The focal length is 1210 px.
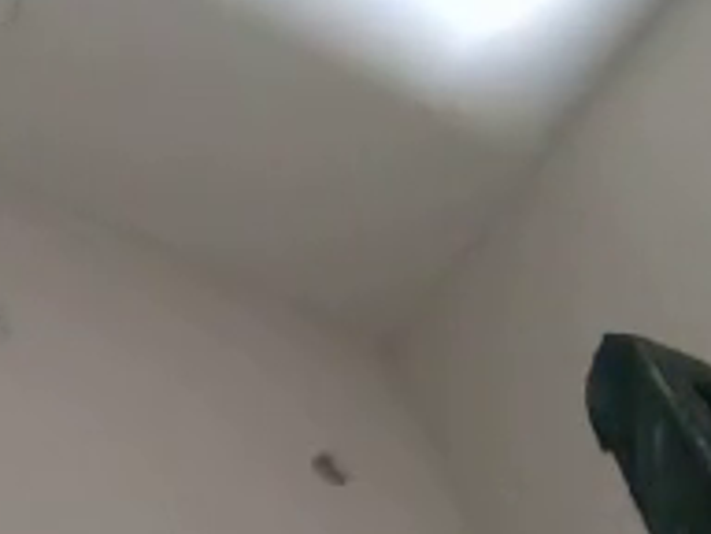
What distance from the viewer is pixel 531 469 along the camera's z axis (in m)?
0.248

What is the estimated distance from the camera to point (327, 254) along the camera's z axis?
29.0cm

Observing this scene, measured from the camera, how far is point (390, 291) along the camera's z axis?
0.297m

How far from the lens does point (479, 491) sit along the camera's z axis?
257mm

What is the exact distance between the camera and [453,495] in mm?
261

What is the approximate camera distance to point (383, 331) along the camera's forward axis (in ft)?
0.986

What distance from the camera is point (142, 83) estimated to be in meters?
0.258

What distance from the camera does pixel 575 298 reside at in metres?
0.259

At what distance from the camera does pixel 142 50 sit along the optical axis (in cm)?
25.4
